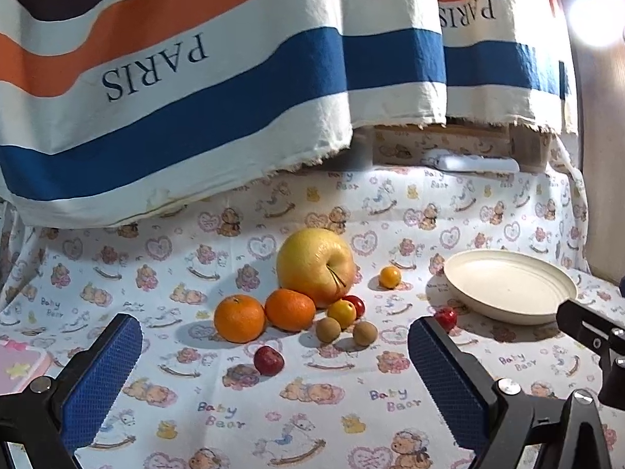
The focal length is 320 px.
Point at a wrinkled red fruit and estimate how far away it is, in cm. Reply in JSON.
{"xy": [269, 361], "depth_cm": 23.9}
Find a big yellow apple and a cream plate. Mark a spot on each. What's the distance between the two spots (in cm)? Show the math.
Big yellow apple: pixel (315, 263), depth ≈ 32.1 cm
Cream plate: pixel (510, 286), depth ≈ 32.4 cm
Offset in the image plane ≈ 27.1 cm
Depth offset = 32.4 - 32.1 = 0.3 cm
Distance = sqrt(offset in the image plane^2 + depth offset^2) = sqrt(27.1^2 + 0.3^2) = 27.1 cm
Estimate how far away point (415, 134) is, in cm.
49.4
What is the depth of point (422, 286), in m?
0.376
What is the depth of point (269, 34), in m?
0.263
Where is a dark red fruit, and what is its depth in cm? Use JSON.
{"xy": [447, 317], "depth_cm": 26.8}
